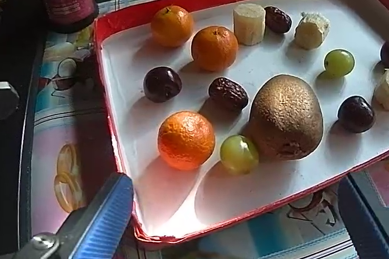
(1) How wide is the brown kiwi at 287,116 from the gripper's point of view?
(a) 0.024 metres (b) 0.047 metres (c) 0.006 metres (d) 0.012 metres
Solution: b
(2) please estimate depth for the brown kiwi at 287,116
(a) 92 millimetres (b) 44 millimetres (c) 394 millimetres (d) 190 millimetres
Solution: d
